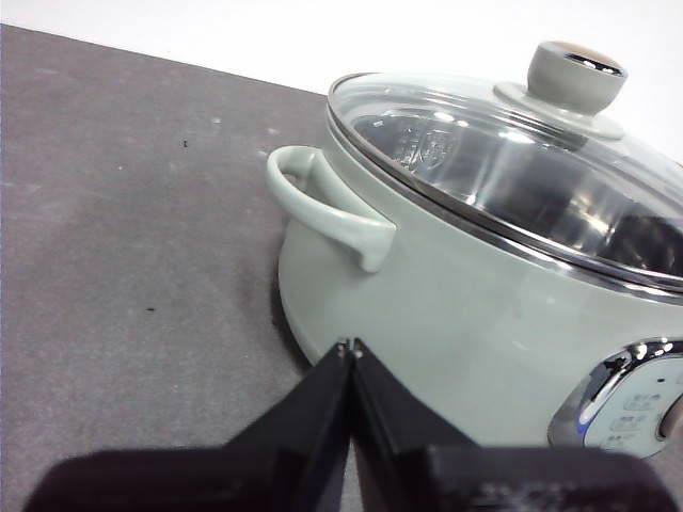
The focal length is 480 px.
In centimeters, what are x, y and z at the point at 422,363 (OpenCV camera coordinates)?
(3.3, 4.8, 21.8)

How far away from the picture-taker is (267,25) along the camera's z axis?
69.1 cm

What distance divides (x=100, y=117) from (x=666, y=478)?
54.6 cm

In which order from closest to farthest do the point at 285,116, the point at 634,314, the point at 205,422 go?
the point at 634,314, the point at 205,422, the point at 285,116

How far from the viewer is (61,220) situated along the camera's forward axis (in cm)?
34.0

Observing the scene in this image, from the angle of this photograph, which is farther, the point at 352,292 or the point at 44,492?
the point at 352,292

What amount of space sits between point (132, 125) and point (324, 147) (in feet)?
1.080

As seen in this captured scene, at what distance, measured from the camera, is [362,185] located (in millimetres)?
214

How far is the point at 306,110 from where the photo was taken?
0.665 meters

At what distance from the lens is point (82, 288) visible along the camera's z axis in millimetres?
295

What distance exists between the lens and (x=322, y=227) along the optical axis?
204 mm

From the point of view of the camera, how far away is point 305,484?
0.072 meters

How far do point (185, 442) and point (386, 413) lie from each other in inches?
7.05

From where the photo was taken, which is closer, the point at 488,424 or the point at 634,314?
the point at 634,314

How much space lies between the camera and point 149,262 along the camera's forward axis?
0.328 metres

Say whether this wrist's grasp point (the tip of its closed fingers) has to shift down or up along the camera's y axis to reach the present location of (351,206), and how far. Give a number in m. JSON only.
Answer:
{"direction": "up", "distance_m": 0.049}

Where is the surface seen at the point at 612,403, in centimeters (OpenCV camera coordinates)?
(11.2, 6.3, 20.8)

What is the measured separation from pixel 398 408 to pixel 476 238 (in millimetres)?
109

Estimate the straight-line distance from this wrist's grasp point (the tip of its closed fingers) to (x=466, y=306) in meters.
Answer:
0.083

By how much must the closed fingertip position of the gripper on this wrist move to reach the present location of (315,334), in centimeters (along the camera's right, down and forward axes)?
(-1.8, 1.5, 12.7)

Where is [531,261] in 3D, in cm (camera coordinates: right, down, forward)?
(6.9, 0.2, 18.3)

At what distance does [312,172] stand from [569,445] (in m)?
0.172

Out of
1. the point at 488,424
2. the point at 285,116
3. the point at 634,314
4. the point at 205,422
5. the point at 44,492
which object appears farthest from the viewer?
the point at 285,116

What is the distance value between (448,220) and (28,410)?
21.0 centimetres

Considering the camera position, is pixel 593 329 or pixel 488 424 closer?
pixel 593 329

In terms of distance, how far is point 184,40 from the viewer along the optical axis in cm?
68.3

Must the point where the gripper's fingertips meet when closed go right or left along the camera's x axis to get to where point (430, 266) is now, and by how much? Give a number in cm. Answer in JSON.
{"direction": "right", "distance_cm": 3.4}
